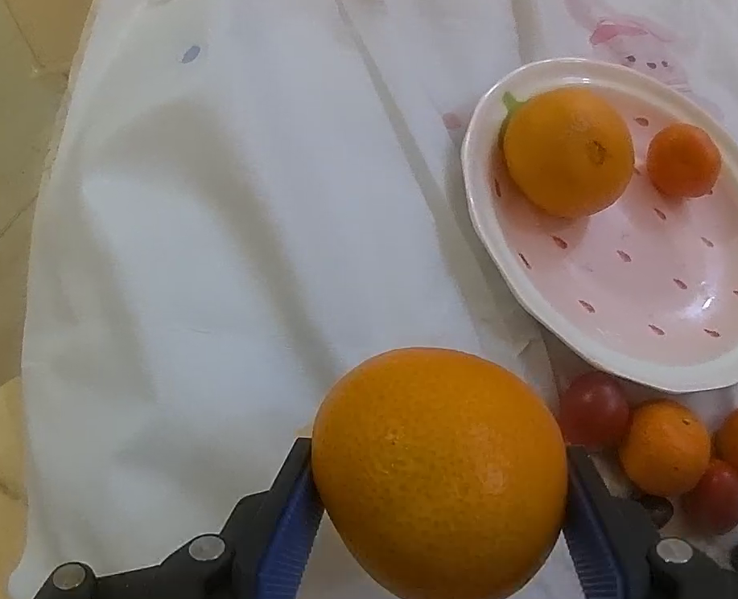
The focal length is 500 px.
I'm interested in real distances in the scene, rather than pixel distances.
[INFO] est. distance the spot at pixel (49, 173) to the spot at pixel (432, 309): 21.9 cm
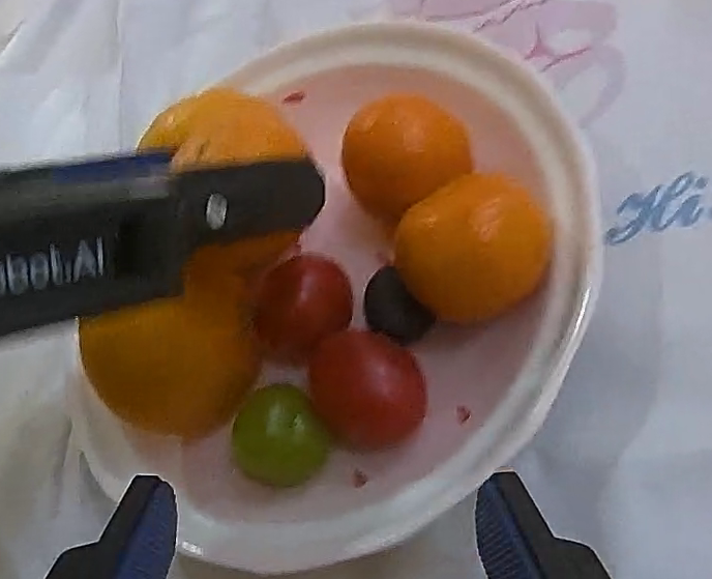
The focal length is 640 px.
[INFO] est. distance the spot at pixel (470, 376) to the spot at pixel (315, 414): 4.6 cm
